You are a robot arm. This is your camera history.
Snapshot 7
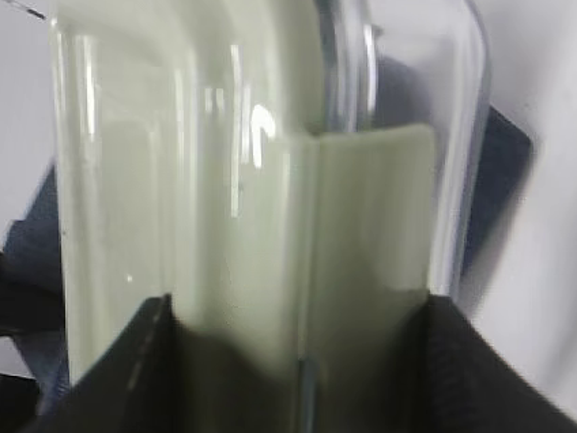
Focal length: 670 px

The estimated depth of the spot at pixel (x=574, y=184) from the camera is 0.34 m.
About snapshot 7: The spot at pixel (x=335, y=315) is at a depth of 0.10 m.
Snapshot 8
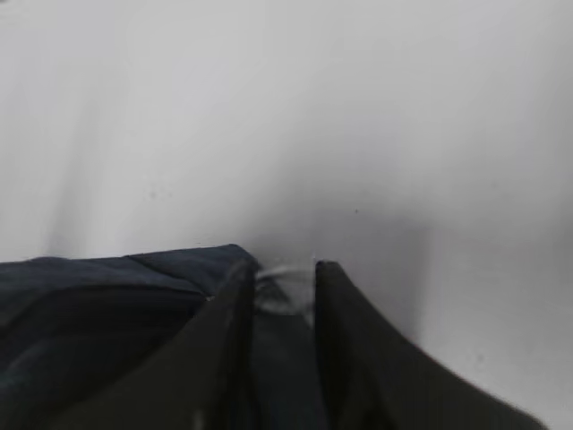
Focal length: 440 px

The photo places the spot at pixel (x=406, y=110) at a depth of 0.21 m.
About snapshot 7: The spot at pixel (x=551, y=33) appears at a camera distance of 0.38 m.
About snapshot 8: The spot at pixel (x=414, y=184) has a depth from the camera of 0.20 m.
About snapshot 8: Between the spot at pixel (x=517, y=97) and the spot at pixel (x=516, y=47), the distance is 0.02 m.
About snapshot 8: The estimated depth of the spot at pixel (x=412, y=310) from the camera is 0.19 m.
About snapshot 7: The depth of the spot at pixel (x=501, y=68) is 0.40 m.
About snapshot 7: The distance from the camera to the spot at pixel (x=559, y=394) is 0.31 m.
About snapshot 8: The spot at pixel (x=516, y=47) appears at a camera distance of 0.19 m.
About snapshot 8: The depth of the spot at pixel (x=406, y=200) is 0.20 m.
